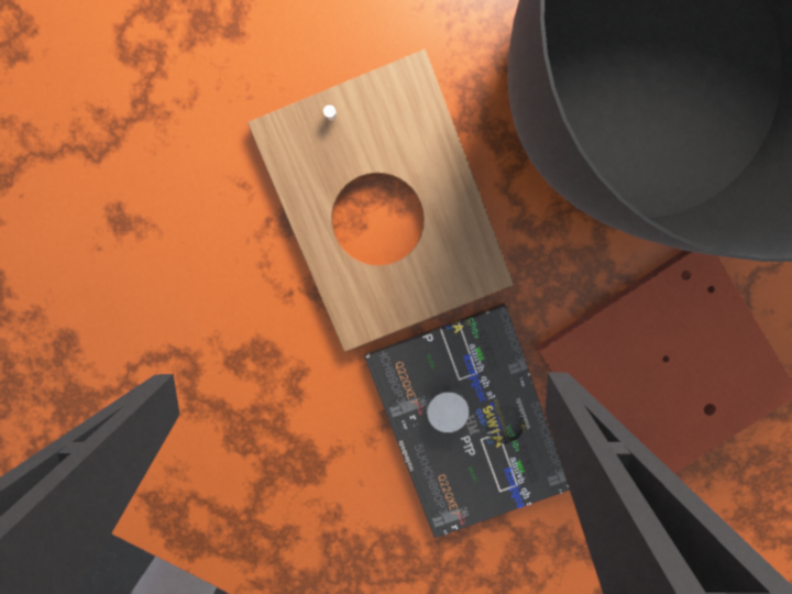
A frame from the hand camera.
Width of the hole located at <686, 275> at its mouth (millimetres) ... 6 millimeters
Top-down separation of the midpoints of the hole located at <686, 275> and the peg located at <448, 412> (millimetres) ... 152 millimeters
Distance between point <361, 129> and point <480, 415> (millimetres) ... 172 millimeters
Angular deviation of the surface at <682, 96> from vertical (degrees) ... 90 deg
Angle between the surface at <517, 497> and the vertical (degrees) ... 90 deg
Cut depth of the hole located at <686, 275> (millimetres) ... 3 millimeters
